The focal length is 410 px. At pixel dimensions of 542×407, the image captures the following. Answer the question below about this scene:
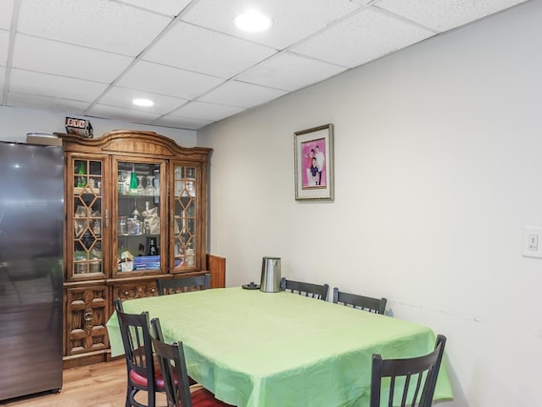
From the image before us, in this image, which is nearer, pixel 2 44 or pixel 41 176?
pixel 2 44

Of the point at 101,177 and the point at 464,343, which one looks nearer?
the point at 464,343

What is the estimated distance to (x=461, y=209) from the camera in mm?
1987

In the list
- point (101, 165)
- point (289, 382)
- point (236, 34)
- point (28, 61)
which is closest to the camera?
point (289, 382)

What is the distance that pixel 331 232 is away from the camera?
110 inches

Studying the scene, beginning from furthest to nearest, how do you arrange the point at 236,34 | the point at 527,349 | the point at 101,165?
the point at 101,165, the point at 236,34, the point at 527,349

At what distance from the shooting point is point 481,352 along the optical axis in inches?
74.5

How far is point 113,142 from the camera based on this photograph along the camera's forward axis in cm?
380

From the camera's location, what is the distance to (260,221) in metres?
3.57

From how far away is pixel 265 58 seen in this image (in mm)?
2410

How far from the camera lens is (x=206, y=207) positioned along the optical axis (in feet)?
14.3

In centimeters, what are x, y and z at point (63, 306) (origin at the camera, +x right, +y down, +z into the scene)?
(-167, 83, 333)

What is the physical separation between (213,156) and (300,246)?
1682mm

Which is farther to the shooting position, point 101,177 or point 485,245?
point 101,177

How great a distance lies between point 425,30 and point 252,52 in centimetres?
92

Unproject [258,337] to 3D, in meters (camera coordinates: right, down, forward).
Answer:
(-0.06, 0.61, 1.86)

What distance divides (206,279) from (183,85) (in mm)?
1438

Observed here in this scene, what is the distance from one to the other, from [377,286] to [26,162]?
2617 mm

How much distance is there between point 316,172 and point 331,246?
53 cm

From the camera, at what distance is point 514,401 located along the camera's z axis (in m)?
1.77

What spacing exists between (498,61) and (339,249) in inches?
56.1

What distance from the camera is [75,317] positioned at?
11.8 feet

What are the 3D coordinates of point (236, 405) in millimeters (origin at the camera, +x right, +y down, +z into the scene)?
(-128, 756, 1530)
